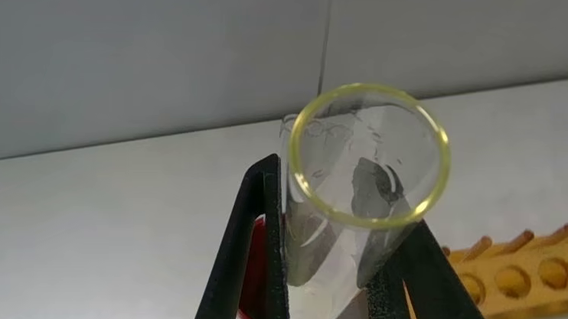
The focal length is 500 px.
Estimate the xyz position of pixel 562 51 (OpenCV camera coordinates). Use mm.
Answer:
(255, -98, 461)

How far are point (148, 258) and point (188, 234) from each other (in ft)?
0.13

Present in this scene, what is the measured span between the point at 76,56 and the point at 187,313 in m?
0.21

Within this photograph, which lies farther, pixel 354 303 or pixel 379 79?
pixel 379 79

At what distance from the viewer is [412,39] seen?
1.349 feet

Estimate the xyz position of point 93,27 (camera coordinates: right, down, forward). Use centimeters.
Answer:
(-13.1, -9.0, 34.1)

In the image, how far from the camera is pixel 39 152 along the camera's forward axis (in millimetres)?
455

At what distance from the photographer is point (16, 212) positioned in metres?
0.42

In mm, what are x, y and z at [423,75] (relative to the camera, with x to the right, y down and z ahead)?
(126, -76, 455)

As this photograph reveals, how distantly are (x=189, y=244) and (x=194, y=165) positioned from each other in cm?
7.6

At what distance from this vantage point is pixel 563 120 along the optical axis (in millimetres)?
467

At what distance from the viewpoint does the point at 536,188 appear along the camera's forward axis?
0.43 m

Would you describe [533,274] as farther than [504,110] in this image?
No

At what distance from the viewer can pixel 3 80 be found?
1.207 ft

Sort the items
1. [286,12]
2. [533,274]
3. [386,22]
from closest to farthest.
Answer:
[533,274] < [286,12] < [386,22]

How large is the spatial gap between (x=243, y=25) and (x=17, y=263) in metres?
0.27

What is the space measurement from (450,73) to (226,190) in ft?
0.76

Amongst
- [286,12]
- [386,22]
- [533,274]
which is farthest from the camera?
[386,22]

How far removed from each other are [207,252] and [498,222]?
24.7cm

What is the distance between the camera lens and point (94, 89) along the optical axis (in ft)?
1.30

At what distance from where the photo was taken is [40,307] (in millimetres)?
384

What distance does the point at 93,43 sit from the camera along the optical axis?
0.35 meters

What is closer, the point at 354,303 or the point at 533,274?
the point at 533,274
